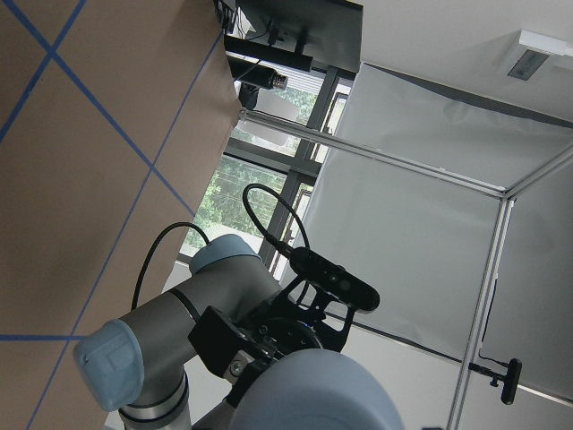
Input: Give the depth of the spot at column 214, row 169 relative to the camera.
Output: 136.7 cm
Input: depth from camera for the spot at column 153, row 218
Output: 105.0 cm
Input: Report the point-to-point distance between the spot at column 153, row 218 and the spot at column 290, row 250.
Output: 74.0 cm
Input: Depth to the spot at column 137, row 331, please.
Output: 41.1 cm
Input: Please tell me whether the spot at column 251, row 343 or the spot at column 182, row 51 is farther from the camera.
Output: the spot at column 182, row 51
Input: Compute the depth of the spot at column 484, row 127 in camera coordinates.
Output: 284.8 cm
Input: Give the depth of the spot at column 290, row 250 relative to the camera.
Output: 39.2 cm
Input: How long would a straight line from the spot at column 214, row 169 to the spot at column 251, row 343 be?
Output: 115.2 cm
